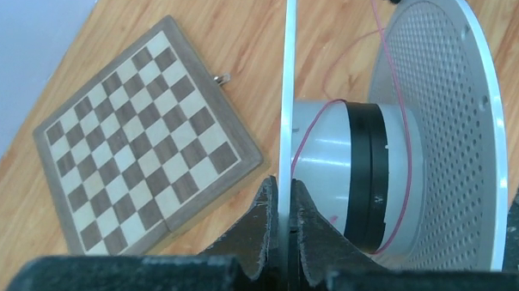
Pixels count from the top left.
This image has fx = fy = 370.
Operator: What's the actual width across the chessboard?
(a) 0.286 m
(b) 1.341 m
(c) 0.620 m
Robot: a
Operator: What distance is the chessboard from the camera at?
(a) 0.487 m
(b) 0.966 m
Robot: a
